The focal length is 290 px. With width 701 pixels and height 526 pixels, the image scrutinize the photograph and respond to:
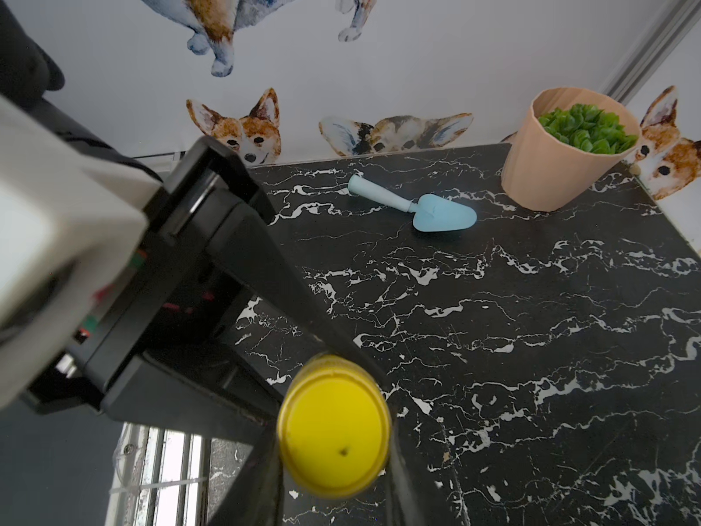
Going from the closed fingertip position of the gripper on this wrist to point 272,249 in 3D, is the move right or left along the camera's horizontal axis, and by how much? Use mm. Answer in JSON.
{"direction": "left", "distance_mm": 23}

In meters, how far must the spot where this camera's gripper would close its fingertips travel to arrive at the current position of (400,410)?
0.28

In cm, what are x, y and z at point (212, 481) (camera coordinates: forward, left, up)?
(29.8, 14.5, -21.3)

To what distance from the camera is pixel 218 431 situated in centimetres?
10.0

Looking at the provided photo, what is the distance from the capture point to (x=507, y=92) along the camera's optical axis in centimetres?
52.9

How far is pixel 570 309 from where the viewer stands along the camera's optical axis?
409mm

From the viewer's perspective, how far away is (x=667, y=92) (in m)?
0.50

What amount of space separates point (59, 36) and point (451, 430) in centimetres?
66.1

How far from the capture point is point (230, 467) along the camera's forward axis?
1.002 feet

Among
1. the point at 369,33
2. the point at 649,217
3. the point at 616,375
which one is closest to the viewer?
the point at 616,375

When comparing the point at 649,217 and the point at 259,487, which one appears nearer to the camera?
the point at 259,487

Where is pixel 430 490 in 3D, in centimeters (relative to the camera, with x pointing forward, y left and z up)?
(6.6, -1.8, -4.7)

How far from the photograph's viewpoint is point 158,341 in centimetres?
9.8

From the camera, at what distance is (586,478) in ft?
1.05

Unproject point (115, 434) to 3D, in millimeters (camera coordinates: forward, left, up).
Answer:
(311, 260, -176)

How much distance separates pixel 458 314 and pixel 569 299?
156 millimetres

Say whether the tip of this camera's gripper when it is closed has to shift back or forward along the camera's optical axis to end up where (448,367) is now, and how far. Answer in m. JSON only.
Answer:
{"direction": "forward", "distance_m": 0.272}

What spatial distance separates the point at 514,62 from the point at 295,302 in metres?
0.57

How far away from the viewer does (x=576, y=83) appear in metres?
0.53

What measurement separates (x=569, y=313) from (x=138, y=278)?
48.0 cm

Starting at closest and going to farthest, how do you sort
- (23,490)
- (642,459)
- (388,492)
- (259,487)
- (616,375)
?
(259,487) < (388,492) < (23,490) < (642,459) < (616,375)

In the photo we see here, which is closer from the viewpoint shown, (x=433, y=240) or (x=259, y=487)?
(x=259, y=487)

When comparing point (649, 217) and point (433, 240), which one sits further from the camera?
point (649, 217)

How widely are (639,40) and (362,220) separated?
505 millimetres

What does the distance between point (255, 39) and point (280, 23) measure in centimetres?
4.1

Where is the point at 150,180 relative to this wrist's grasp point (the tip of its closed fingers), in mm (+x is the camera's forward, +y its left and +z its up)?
(1, 63, 77)

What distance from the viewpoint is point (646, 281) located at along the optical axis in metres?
0.43
